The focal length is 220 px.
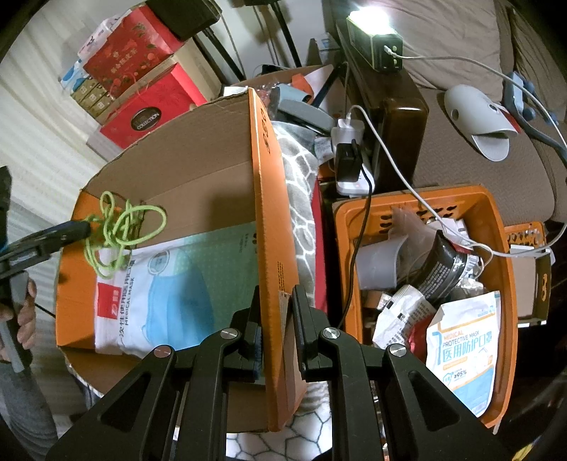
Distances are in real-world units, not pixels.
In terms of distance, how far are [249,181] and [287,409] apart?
216mm

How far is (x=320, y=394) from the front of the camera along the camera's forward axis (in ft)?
0.505

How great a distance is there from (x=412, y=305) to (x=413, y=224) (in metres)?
0.097

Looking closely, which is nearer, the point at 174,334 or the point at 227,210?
the point at 174,334

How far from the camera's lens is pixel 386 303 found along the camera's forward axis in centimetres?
21.5

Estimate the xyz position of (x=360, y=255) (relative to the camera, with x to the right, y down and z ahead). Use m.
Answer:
(0.102, 0.024, 0.257)

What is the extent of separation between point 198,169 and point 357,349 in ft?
0.847

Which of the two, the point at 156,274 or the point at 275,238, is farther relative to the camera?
the point at 156,274

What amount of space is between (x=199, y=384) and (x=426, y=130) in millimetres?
578

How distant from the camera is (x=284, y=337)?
0.098 metres

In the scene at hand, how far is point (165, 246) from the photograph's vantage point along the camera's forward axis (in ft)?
0.758

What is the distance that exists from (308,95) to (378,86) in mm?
277

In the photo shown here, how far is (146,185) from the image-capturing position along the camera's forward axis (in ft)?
0.864

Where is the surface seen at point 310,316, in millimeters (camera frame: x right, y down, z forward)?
(14, 35, 89)

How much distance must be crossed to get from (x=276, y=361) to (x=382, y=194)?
9.46 inches

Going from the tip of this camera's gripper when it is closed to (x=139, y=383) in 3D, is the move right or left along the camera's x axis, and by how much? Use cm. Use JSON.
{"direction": "left", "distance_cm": 4.5}

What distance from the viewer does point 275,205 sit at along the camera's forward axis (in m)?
0.140

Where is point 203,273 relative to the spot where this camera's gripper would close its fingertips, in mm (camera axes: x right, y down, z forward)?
(-70, -2, 62)

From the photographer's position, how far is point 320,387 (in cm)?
15.7

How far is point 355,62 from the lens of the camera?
12.21 inches

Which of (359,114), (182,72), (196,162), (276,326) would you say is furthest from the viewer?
(182,72)

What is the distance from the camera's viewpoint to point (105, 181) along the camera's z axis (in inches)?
9.31

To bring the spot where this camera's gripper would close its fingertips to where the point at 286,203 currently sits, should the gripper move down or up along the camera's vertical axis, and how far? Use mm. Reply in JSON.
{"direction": "up", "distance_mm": 65}

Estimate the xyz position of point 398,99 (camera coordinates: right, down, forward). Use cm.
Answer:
(17.5, -19.9, 23.8)

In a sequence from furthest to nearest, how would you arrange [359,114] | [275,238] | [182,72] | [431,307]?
[182,72], [359,114], [431,307], [275,238]

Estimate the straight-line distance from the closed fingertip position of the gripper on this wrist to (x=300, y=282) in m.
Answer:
0.068
